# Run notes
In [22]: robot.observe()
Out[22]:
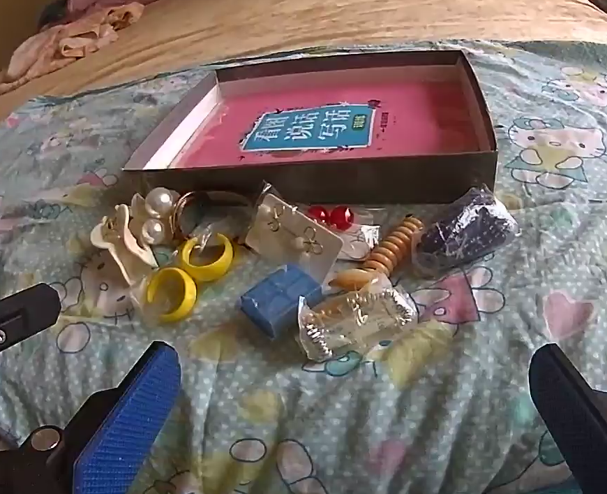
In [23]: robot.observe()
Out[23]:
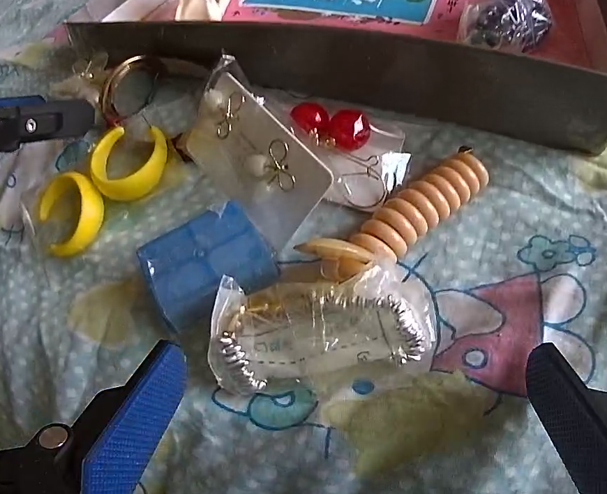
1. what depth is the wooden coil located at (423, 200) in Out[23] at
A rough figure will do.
15 cm.
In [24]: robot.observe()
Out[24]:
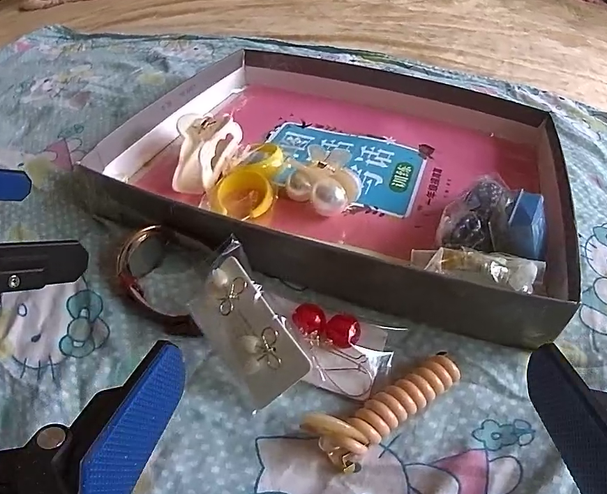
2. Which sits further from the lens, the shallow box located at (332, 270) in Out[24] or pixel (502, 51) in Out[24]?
Pixel (502, 51) in Out[24].
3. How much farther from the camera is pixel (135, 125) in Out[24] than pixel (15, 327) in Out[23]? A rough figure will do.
13 cm.
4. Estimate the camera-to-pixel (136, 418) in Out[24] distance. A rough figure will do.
9 cm.
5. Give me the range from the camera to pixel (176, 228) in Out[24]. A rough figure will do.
24 cm.
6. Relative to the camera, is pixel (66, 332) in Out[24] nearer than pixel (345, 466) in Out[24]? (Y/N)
N.
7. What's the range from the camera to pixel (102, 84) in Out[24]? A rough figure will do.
43 cm.
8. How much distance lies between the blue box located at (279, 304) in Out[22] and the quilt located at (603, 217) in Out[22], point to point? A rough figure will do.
23 cm.
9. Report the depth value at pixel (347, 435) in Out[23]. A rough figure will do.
12 cm.
